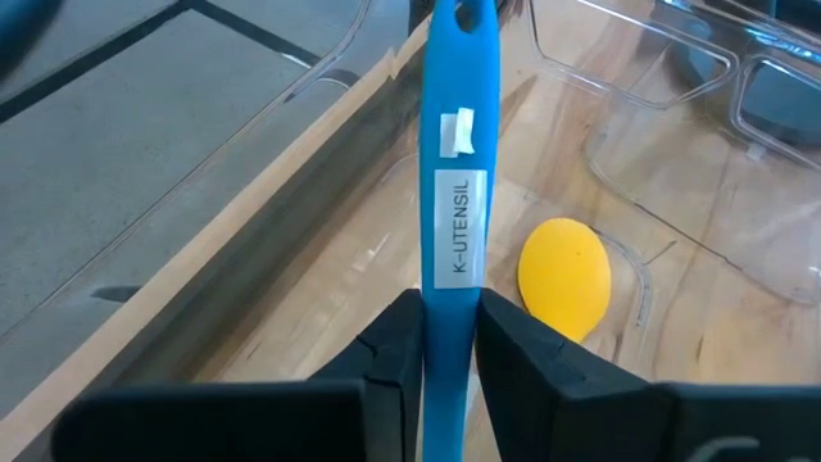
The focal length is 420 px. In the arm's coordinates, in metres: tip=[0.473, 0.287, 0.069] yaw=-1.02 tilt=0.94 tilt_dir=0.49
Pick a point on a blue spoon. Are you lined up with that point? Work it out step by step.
Blue spoon: at (452, 193)
Where the gripper would land, going straight down: (451, 307)
Gap right in the image ≈ -0.005 m
Gap up in the image ≈ 0.008 m
Image right, in the arm's axes = (cos(yaw), sin(yaw)) = (cos(-1.02), sin(-1.02)) = (0.523, -0.852)
Image up, in the arm's axes = (-sin(yaw), cos(yaw)) = (0.852, 0.523)
Move = gap right · image right + gap up · image up = -0.005 · (0.523, -0.852) + 0.008 · (0.852, 0.523) = (0.004, 0.008) m
Target = tip + move = (0.473, 0.287) + (0.004, 0.008) = (0.477, 0.295) m
Length of the move = √(0.004² + 0.008²) = 0.009 m
Lined up (within 0.02 m)? 0.009 < 0.02, so yes
